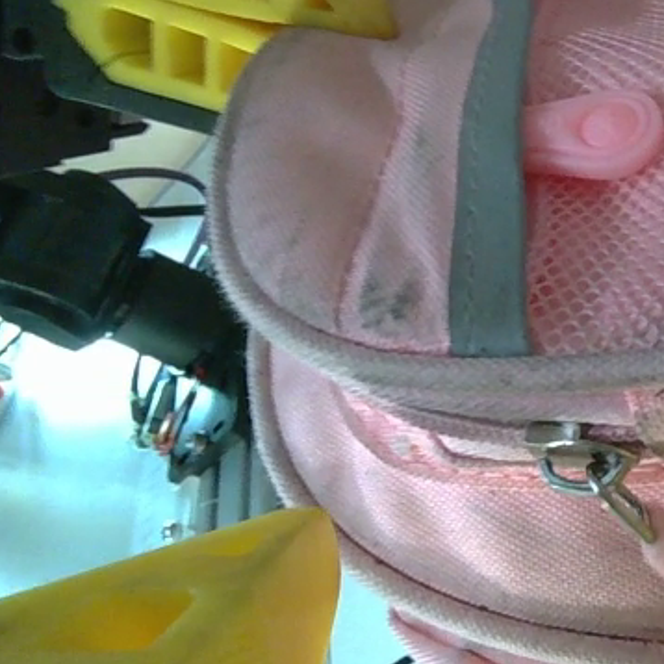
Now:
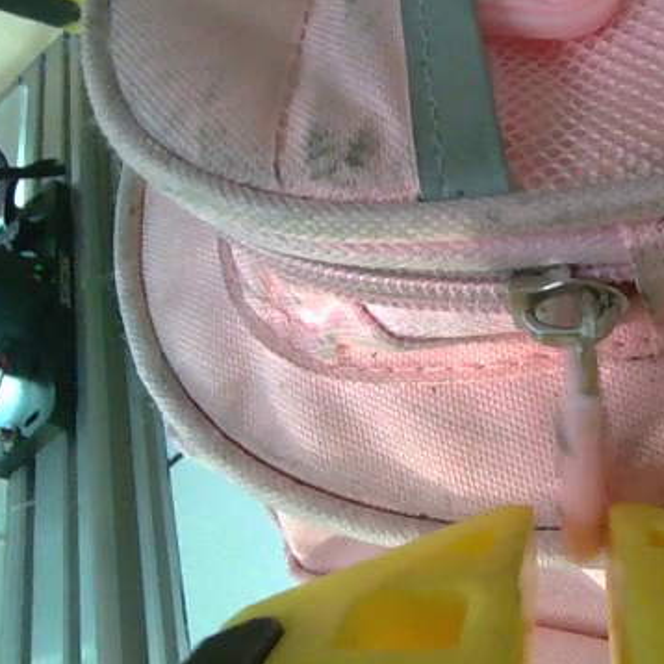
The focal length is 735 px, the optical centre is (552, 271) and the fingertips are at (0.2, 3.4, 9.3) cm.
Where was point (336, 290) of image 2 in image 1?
[394, 414]
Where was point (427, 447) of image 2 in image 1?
[487, 546]
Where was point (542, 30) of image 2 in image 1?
[586, 172]
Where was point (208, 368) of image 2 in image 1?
[311, 449]
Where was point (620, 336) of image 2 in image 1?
[661, 463]
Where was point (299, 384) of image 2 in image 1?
[381, 474]
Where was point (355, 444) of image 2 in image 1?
[426, 534]
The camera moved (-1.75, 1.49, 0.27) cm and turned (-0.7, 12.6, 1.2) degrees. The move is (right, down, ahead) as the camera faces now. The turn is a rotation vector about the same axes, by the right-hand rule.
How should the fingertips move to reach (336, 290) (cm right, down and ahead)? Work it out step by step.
Match in image 1: (394, 414)
Lens distortion: small
Corrected for the turn = (394, 414) rotated by (0.7, -12.6, -1.2) degrees = (217, 420)
Parallax in y = 420 - 290 = 130 px
Pixels from centre = 420 - 271 = 149 px
Depth = (focal length · move down - pixels from centre · move ahead) / parallax = (735 · 1.49 - 149 · 0.27) / 130 = (1095.15 - 40.23) / 130 = 1054.92 / 130 = 8.1 cm
Right of the camera = (x - centre x) · depth / focal length = (336 - 552) · 8.1 / 735 = -2.4 cm
Down from the camera = (y - centre y) · depth / focal length = (290 - 271) · 8.1 / 735 = 0.2 cm
From the fingertips = (right, down, depth) - fingertips = (-2.4, 0.2, 8.1) - (0.2, 3.4, 9.3) = (-2.6, -3.2, -1.2) cm
Between the fingers? no
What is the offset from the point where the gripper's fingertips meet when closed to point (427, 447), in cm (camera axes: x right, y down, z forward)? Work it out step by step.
Match in image 1: (487, 546)
Lens distortion: small
Corrected for the turn = (487, 546) rotated by (0.7, -12.6, -1.2) degrees = (325, 551)
Parallax in y = 551 - 447 = 104 px
Pixels from centre = 551 - 271 = 280 px
Depth = (focal length · move down - pixels from centre · move ahead) / parallax = (735 · 1.49 - 280 · 0.27) / 104 = (1095.15 - 75.6) / 104 = 1019.55 / 104 = 9.8 cm
Right of the camera = (x - centre x) · depth / focal length = (427 - 552) · 9.8 / 735 = -1.7 cm
Down from the camera = (y - centre y) · depth / focal length = (447 - 271) · 9.8 / 735 = 2.3 cm
From the fingertips = (right, down, depth) - fingertips = (-1.7, 2.3, 9.8) - (0.2, 3.4, 9.3) = (-1.9, -1.1, 0.5) cm
Between the fingers? maybe
